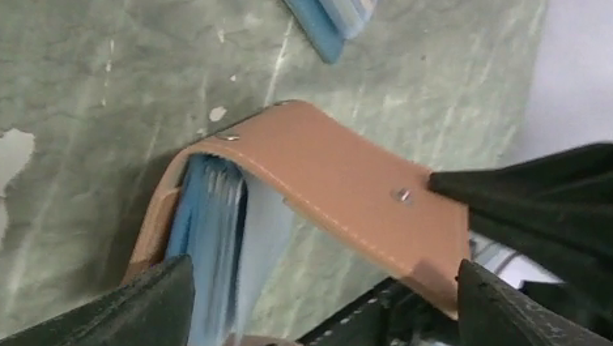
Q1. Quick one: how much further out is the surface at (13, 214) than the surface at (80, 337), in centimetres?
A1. 7.0 centimetres

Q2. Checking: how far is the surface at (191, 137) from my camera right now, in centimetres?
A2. 21.2 centimetres

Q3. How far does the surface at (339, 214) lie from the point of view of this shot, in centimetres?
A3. 16.3 centimetres

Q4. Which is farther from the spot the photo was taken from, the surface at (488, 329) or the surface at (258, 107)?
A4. The surface at (258, 107)

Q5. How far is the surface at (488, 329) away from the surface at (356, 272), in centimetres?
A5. 25.1 centimetres

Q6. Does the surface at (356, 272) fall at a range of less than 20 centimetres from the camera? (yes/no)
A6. No

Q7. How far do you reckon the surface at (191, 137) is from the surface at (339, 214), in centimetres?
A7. 7.5 centimetres

